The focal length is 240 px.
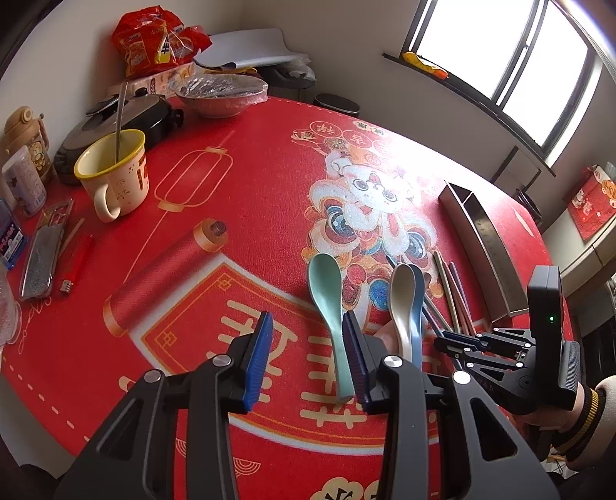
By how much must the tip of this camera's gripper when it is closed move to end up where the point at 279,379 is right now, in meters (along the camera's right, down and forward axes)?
(-0.023, 0.072, 0.055)

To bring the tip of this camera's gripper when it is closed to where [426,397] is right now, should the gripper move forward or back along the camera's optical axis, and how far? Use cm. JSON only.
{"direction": "back", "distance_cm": 6.8}

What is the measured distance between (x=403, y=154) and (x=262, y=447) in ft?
1.910

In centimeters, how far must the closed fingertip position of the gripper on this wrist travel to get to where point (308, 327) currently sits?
9.4

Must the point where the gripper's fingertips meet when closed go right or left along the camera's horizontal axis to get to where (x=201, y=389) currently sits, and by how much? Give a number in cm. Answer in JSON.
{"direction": "left", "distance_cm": 3.2}

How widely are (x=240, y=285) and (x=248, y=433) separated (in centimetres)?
14.1

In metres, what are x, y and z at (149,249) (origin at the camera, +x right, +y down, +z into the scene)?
(-0.174, -0.007, 0.223)

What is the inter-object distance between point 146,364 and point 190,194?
21.5 cm

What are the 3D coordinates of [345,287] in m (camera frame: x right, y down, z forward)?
(0.043, 0.034, 0.252)

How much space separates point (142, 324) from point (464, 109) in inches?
61.51

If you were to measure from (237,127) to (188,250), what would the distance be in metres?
0.296

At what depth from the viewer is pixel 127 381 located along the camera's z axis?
0.145 m

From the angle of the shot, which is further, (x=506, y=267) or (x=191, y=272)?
(x=506, y=267)

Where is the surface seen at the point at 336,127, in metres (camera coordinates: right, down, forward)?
(0.070, -0.295, 0.484)

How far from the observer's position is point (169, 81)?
1.407 ft

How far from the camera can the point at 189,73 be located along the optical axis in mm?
479

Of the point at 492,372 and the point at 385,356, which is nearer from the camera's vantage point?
the point at 385,356

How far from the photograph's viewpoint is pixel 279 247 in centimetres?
26.3

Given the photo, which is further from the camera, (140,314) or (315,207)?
(315,207)

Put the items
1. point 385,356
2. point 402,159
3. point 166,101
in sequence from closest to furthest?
point 385,356
point 166,101
point 402,159

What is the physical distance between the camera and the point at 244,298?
0.725 feet

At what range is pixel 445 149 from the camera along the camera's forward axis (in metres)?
1.164

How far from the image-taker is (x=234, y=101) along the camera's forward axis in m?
0.359

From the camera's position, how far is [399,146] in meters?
0.505

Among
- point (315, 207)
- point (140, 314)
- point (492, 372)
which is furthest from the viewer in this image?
point (315, 207)

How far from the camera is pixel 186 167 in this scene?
30.9 centimetres

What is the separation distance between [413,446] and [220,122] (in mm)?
521
